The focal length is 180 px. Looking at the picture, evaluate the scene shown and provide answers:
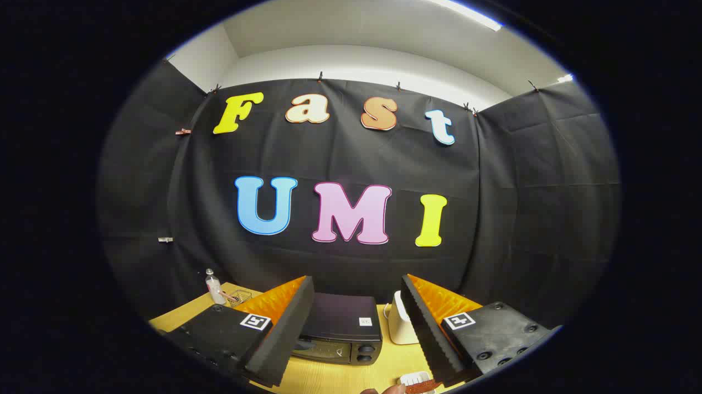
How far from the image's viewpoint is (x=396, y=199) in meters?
0.834

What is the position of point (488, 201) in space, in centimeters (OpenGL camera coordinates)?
(77.4, -2.3, -81.6)

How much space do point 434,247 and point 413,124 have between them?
767mm

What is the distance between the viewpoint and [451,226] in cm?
84.0

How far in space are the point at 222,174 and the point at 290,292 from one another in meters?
0.965

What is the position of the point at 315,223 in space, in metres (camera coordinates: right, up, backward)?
(-0.159, -0.136, -0.799)

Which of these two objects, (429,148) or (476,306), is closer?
(476,306)

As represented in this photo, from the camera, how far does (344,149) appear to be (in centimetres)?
84.8

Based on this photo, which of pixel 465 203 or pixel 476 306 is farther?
pixel 465 203

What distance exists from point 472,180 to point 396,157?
488 mm

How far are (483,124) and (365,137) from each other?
837mm

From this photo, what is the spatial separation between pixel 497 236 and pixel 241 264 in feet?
4.516

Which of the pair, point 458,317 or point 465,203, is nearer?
point 458,317

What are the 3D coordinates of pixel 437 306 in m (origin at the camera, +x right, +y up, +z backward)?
(0.051, -0.074, -0.079)

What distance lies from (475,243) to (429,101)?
1035 mm

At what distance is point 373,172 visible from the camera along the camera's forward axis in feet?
2.764

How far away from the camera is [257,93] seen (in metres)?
0.859

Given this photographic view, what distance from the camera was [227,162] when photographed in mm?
800

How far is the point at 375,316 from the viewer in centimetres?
34.5

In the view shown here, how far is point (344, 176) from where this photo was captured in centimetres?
83.5

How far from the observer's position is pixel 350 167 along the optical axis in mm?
840
